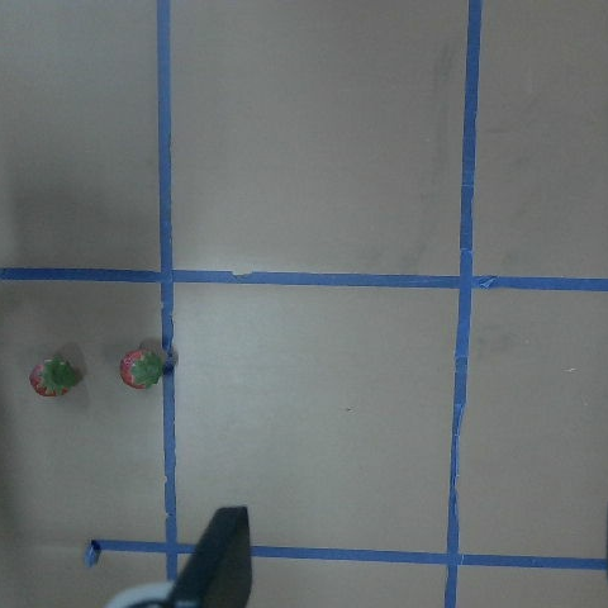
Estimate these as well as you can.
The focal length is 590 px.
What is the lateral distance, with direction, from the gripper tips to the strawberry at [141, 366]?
Roughly 202 mm left.
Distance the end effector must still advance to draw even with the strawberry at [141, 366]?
Roughly 297 mm.
